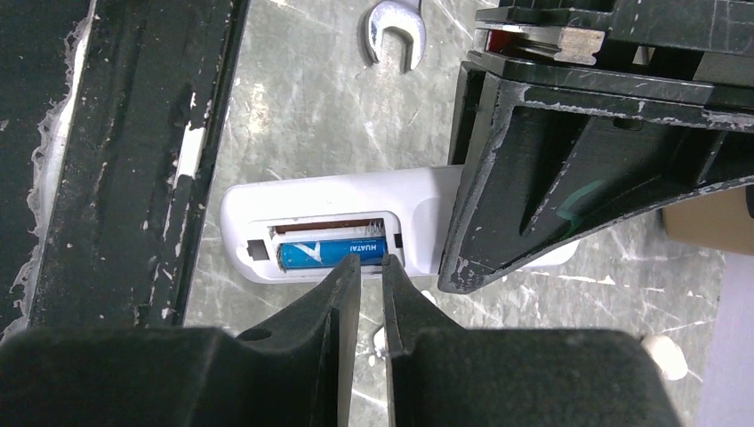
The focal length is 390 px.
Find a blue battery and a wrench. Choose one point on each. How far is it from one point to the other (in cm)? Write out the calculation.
Blue battery: pixel (320, 253), depth ≈ 15.2 cm
Wrench: pixel (391, 18), depth ≈ 26.6 cm
Offset across the image ≈ 15.3 cm
Depth offset = 26.6 − 15.2 = 11.4 cm
Total distance = √(offset across the image² + depth offset²) = √(15.3² + 11.4²) = 19.1 cm
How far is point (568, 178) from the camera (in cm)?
11.6
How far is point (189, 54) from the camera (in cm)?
21.5
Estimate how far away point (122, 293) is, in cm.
21.1
